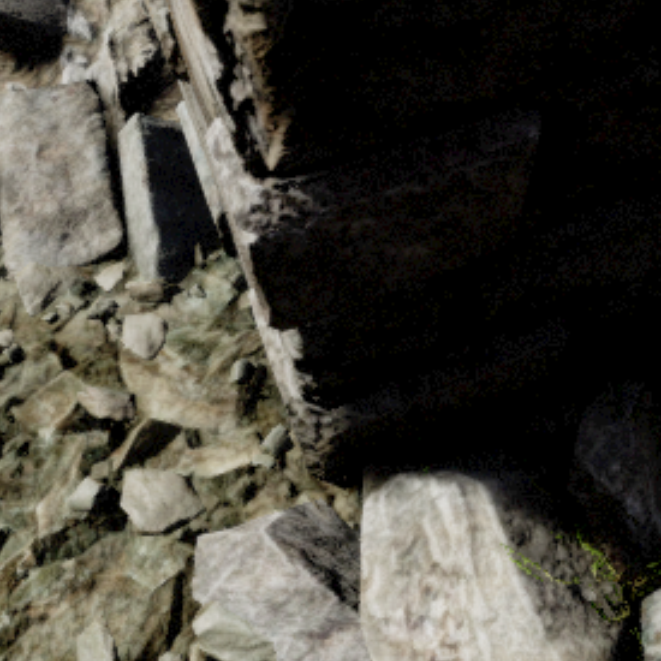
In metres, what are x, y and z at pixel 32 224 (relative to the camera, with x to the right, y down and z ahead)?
(-0.98, -0.36, 2.69)

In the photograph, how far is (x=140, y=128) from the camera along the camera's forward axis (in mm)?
2708

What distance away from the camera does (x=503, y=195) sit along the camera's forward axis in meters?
1.14

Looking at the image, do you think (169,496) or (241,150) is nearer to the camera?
(241,150)

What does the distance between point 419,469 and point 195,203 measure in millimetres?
1442

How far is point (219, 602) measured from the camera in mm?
1827

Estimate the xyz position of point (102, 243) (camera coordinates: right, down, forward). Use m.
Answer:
(-0.75, -0.30, 2.67)

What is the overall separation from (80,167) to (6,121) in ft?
1.06

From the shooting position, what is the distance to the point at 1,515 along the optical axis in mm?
2069

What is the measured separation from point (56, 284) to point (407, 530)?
1559 mm

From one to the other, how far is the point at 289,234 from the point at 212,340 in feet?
4.62

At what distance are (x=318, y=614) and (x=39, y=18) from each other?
248cm

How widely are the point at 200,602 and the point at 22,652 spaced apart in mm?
387

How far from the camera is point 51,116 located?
2829mm

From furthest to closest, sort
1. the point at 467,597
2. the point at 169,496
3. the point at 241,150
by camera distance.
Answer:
the point at 169,496 > the point at 467,597 > the point at 241,150

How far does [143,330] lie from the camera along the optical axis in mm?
2419

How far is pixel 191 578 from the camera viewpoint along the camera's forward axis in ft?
6.25

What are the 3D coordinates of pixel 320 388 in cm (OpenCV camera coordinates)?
(-1, 11, 151)

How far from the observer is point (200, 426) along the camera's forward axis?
7.19ft

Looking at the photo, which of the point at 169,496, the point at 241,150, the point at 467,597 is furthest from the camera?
the point at 169,496

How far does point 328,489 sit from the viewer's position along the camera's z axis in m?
2.03

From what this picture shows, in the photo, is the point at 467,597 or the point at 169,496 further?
the point at 169,496
